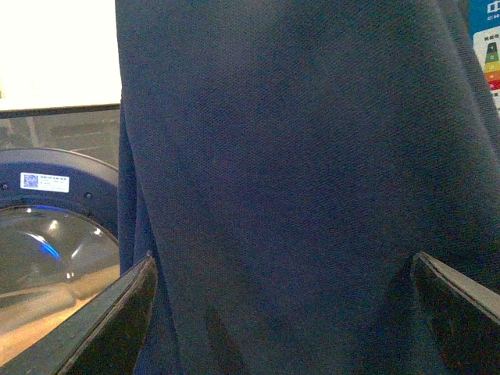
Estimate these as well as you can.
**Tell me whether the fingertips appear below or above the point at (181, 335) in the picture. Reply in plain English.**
In the picture, the fingertips are above the point at (181, 335).

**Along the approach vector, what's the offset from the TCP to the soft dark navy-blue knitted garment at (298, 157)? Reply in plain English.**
Ignoring sideways offset, the soft dark navy-blue knitted garment at (298, 157) is ahead of the fingertips along the tool axis by 2.3 cm.

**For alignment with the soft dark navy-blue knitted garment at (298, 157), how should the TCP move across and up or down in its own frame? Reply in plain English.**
To center the soft dark navy-blue knitted garment at (298, 157) on the tool axis, the gripper moves 0.9 cm right and 2.6 cm up.

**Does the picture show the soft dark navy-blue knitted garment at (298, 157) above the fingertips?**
Yes.

